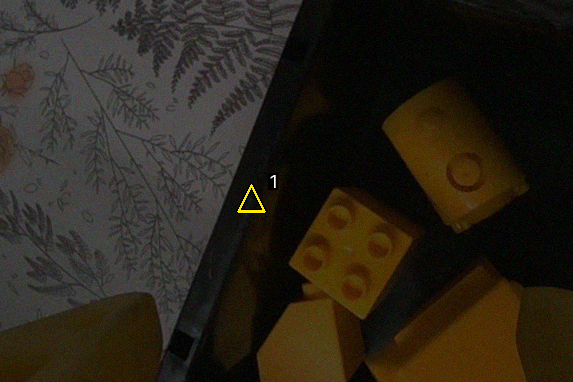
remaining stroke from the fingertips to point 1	5.3 cm
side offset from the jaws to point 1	2.3 cm left
